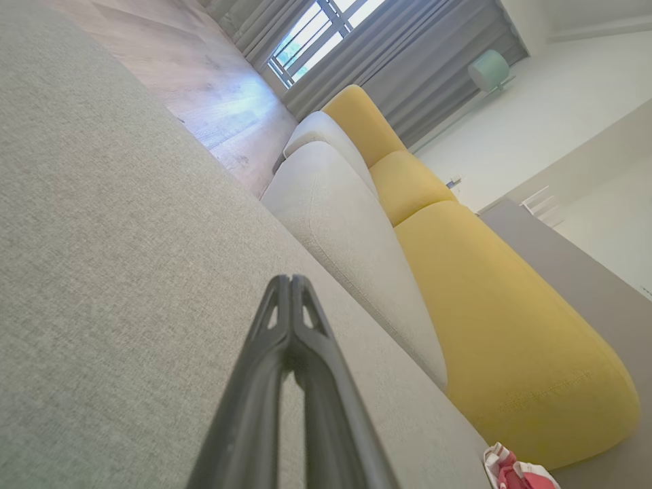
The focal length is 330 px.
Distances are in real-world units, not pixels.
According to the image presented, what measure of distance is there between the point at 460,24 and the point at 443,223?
265.2cm

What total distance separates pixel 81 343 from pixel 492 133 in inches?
115.26

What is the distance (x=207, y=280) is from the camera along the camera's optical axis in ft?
0.72

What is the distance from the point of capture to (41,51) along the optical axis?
23.1cm

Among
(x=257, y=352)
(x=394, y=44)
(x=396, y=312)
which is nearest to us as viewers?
(x=257, y=352)

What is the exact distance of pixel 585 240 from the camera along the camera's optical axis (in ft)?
5.56

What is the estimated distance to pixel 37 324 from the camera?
4.77 inches

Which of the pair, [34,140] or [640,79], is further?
[640,79]

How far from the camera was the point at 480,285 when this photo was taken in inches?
42.23

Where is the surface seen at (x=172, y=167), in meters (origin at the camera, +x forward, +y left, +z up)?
(0.275, 0.132, 0.067)

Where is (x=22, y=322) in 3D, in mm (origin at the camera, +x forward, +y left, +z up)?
(117, 122, -31)

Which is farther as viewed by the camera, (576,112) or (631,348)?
(576,112)

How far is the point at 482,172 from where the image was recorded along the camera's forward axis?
225.2cm

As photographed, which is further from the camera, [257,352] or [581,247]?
[581,247]

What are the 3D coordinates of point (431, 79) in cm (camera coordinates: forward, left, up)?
(338.6, -101.1, 159.4)

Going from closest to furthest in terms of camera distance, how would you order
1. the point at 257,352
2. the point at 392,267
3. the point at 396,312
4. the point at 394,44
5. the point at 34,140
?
the point at 257,352 → the point at 34,140 → the point at 396,312 → the point at 392,267 → the point at 394,44

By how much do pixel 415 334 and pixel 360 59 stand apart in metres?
3.23

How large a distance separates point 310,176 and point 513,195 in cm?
141.0

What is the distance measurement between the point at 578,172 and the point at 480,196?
46.9 centimetres

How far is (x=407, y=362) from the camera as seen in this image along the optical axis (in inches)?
19.34

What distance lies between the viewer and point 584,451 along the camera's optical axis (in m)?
0.80

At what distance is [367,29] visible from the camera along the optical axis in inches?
126.28

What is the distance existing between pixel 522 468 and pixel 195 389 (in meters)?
0.50
